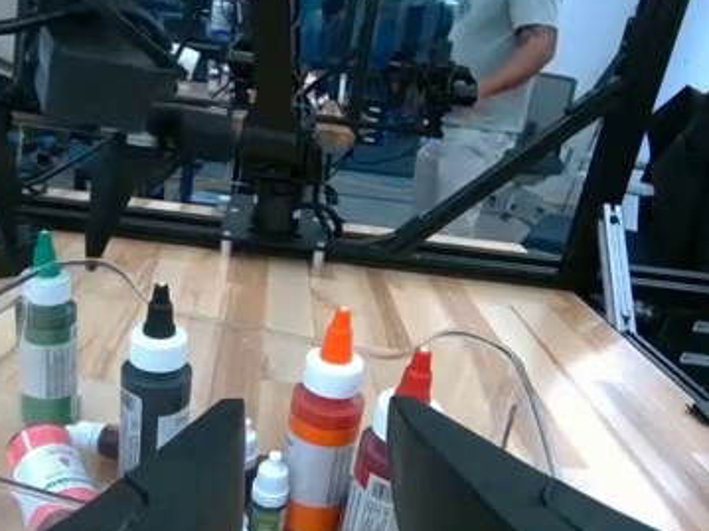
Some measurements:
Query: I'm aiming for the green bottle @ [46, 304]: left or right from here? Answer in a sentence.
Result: In this image, the green bottle @ [46, 304] sits on the gripper's left.
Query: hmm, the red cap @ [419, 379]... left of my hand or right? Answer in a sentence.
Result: With the gripper as reference, the red cap @ [419, 379] sits to the right.
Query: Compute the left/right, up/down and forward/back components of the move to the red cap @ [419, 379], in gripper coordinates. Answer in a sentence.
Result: In the end effector's own frame, reaching the red cap @ [419, 379] takes a move of 55 mm to the right, 61 mm down and 149 mm forward.
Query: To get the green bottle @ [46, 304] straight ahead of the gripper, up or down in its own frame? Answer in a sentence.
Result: For pointing at the green bottle @ [46, 304], the required vertical shift in the gripper's frame is down.
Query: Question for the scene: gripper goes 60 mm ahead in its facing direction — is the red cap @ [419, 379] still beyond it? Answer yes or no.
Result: yes
